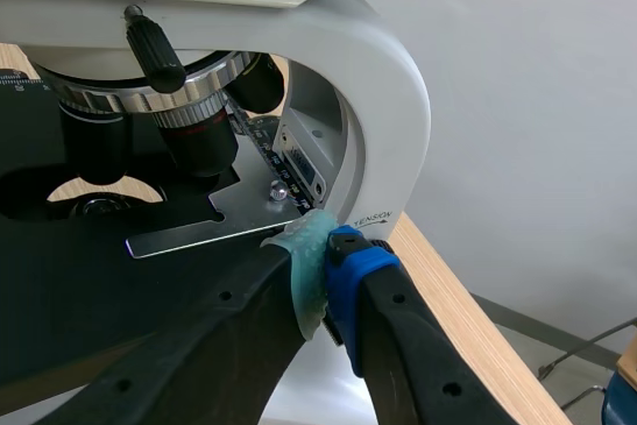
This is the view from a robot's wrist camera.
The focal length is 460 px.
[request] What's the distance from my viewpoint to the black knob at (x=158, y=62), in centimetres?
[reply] 10.3
